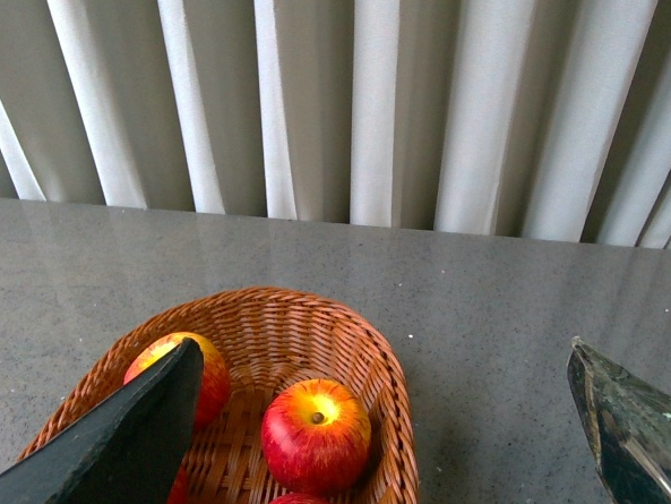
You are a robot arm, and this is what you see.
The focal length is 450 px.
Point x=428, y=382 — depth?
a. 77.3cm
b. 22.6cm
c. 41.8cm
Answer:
c
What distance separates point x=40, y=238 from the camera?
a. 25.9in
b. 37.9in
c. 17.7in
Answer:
a
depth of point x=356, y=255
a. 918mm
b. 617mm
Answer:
b
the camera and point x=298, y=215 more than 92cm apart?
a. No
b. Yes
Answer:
a
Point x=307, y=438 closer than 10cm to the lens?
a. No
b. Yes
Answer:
a
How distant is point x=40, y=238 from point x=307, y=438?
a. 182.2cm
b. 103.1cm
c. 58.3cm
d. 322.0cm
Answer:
c
